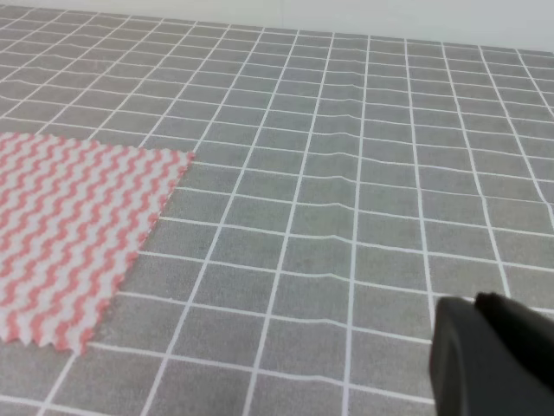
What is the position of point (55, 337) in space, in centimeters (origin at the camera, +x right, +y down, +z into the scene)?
(-10.7, 5.8, 26.9)

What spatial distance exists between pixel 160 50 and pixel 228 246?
358 mm

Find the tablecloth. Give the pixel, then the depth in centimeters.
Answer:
[346,199], 37.7 centimeters

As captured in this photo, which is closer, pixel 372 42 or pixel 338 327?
pixel 338 327

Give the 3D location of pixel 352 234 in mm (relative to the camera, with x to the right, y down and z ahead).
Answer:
(56, 7, 344)

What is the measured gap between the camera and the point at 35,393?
0.244m

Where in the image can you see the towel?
(70, 235)

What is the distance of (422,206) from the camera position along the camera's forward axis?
37.3cm

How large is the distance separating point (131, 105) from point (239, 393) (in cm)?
32.2

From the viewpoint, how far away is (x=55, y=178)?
382 millimetres

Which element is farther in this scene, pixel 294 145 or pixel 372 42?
pixel 372 42

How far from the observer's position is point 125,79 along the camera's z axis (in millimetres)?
533

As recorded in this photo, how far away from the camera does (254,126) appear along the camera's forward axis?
461mm

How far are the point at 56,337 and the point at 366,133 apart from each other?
0.993ft

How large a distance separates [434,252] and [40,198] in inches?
10.42

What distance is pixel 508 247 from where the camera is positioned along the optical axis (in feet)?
1.115

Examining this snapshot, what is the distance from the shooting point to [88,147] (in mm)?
418

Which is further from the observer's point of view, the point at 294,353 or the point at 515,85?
the point at 515,85

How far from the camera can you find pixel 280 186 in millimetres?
387
